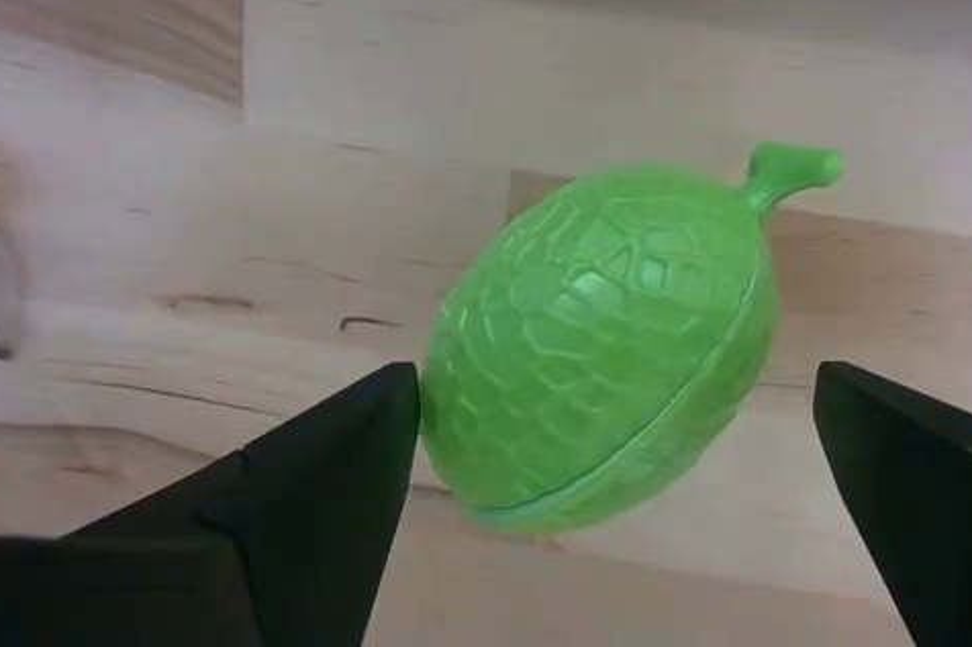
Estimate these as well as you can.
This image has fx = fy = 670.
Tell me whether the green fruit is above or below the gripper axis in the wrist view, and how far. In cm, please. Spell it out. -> Two centimetres up.
